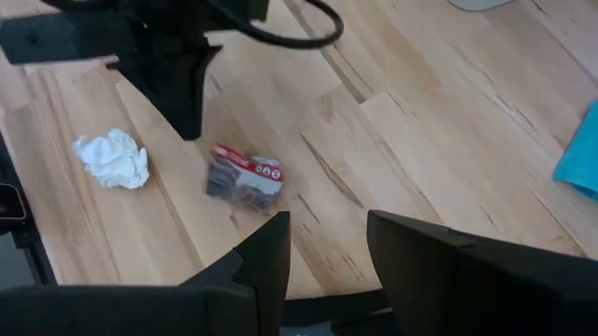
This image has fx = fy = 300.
Is it the surface at (x=170, y=184) or the surface at (x=68, y=19) that's closer to the camera?

When the surface at (x=170, y=184) and the surface at (x=68, y=19) are compared by distance to the camera, the closer is the surface at (x=68, y=19).

The surface at (x=10, y=191) — depth in mm?

The surface at (x=10, y=191) lies at roughly 311 millimeters from the camera.

In this photo, does the surface at (x=441, y=242) lie less than 90 millimeters from the point the shot was taken from? Reply YES or NO.

YES.

What's the depth to the surface at (x=569, y=184) in mm?

Looking through the camera, the surface at (x=569, y=184) is about 289 millimeters away.

i need the depth for the surface at (x=1, y=249)
I need it in mm.

The surface at (x=1, y=249) appears at a camera distance of 313 millimeters.

What's the distance from my viewpoint to the surface at (x=41, y=178) in mm?

As far as I can tell, the surface at (x=41, y=178) is 331 millimeters from the camera.

Estimate, in the real 3D scene, the distance from the surface at (x=170, y=184) to the surface at (x=68, y=19). I need it in mm.

The real-world distance between the surface at (x=170, y=184) and the surface at (x=68, y=19) is approximately 204 millimeters.

